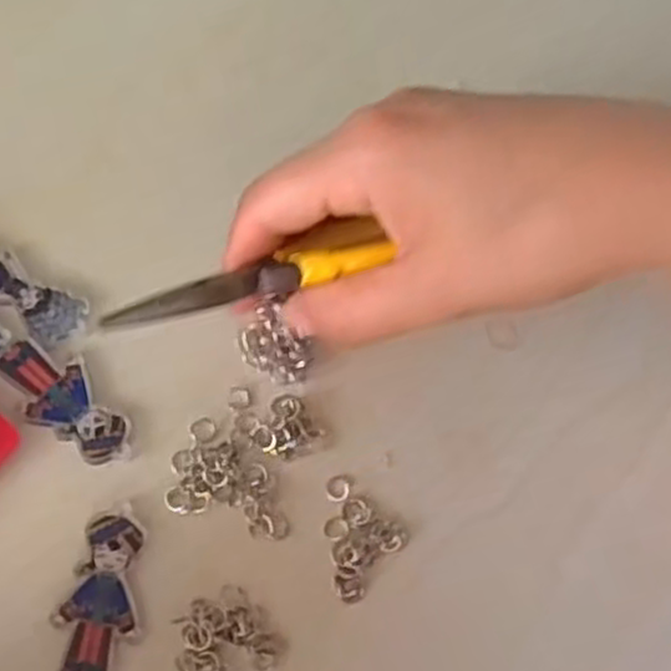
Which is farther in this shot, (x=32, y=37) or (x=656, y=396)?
(x=32, y=37)

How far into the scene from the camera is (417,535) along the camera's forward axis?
277mm

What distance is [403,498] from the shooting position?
0.28 metres

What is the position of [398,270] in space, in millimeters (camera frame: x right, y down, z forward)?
(16, -17, 245)

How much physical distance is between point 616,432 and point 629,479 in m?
0.01

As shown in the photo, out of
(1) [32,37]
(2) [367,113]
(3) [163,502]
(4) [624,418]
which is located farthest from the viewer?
(1) [32,37]

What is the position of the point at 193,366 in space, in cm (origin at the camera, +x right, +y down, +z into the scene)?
(-4.7, 1.0, 29.0)

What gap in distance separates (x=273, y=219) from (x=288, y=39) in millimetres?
130

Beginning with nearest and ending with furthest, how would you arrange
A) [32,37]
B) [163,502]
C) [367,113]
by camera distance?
1. [367,113]
2. [163,502]
3. [32,37]

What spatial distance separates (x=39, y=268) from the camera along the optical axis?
299 mm

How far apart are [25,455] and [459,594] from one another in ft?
0.46

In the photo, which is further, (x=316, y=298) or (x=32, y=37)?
(x=32, y=37)

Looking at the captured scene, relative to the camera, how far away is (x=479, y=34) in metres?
0.36

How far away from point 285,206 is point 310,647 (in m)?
0.13

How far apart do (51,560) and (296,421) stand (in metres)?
0.09

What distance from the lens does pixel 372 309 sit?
250 mm

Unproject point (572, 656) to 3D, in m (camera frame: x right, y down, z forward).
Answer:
(0.066, 0.092, 0.269)

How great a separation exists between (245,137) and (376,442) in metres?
0.12

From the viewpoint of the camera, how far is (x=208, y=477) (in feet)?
0.90

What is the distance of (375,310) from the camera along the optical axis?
25.0 centimetres

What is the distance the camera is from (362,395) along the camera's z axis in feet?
0.97

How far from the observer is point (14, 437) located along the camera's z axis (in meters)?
0.27
